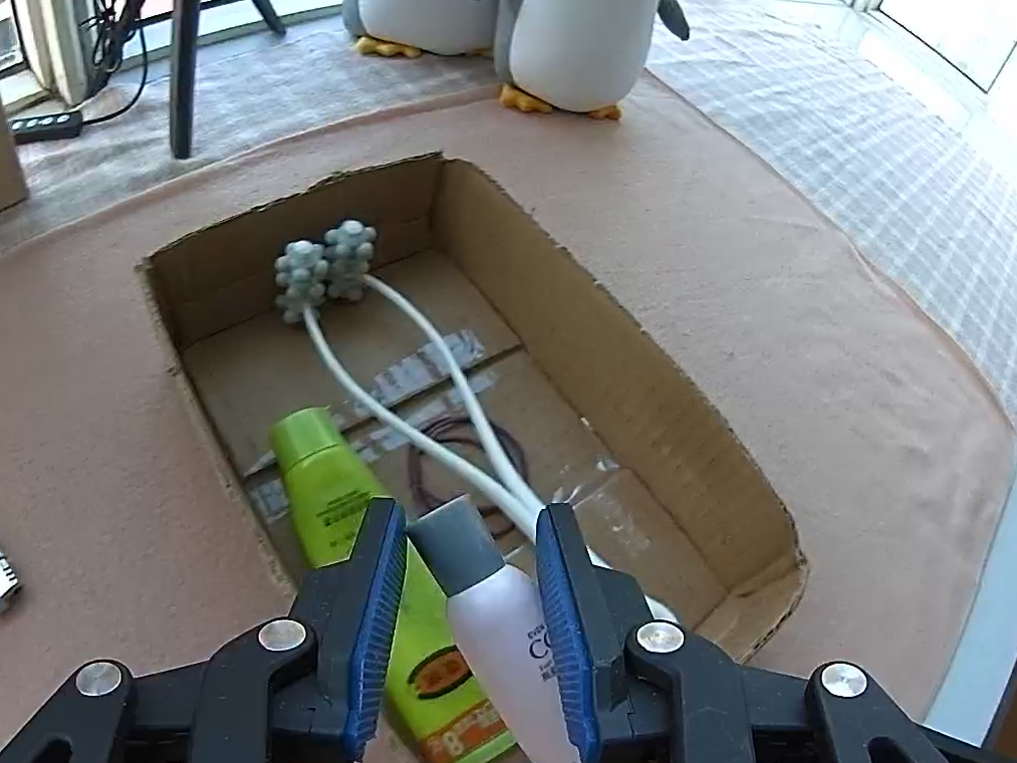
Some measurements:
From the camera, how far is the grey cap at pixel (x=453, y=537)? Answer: 0.12m
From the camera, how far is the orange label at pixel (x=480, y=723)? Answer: 0.20m
